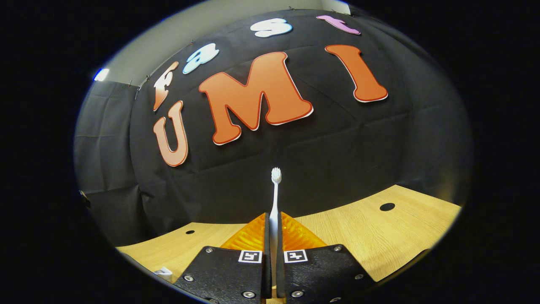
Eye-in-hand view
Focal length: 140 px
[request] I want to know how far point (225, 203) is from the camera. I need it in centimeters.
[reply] Around 54 cm.
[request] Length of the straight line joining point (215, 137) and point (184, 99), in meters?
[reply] Around 0.26 m.
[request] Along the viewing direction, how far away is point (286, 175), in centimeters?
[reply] Around 46 cm.
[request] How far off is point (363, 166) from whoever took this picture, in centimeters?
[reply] Around 41 cm.
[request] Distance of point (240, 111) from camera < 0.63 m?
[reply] Yes.
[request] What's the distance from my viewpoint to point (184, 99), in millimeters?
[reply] Around 455 mm.
